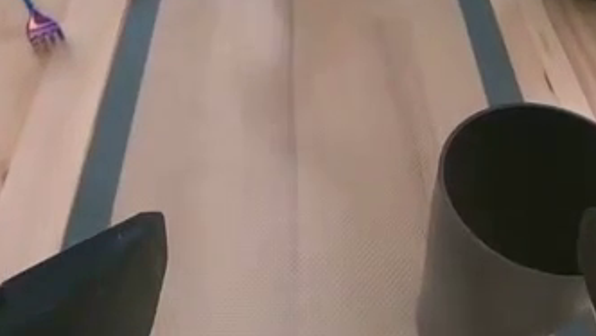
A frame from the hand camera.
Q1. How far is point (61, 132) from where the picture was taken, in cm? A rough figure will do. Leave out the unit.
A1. 39

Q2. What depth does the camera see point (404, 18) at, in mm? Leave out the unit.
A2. 453

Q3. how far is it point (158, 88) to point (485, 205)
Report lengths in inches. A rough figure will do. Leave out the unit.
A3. 10

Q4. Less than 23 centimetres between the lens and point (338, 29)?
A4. No.

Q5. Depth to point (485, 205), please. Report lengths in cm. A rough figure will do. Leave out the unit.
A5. 26

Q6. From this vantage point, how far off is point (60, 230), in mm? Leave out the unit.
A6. 350

